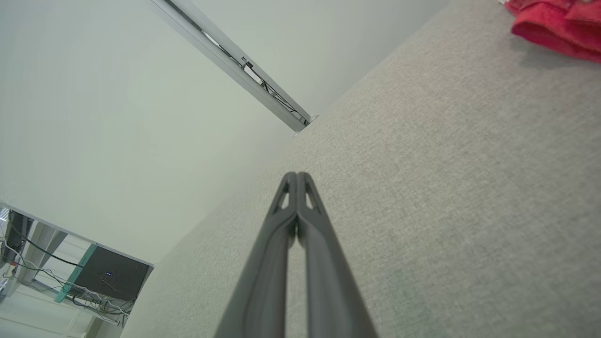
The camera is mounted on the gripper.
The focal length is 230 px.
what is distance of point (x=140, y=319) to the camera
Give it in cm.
Somewhere near 45.6 cm.
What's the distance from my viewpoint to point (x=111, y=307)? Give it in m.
Around 1.448 m.
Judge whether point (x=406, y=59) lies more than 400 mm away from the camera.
No.
